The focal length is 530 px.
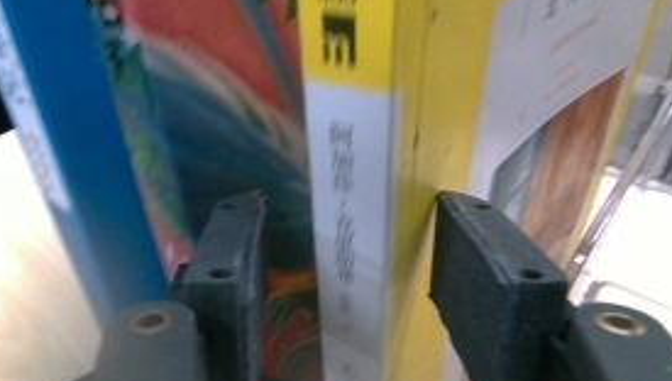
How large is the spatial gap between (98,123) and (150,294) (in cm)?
7.1

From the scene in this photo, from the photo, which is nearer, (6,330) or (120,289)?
(120,289)

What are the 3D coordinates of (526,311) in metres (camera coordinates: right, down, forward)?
(0.025, 0.016, 0.070)

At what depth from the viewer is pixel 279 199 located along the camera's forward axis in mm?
115

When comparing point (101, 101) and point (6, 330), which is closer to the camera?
point (101, 101)

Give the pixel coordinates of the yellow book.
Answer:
(362, 213)

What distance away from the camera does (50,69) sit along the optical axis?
14.1cm

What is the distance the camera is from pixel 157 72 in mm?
93

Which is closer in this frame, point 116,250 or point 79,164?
point 79,164

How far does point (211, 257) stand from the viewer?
7.8 centimetres

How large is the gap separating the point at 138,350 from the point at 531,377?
0.171ft

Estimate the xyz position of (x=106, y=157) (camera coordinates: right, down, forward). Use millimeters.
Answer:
(-72, -10, 162)

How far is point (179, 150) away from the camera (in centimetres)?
10.2

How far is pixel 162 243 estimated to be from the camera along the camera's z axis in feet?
0.406

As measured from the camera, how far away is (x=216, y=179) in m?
0.110

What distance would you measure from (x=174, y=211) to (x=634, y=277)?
0.293 meters

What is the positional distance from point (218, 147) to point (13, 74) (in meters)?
0.078

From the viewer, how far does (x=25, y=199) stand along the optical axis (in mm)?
369
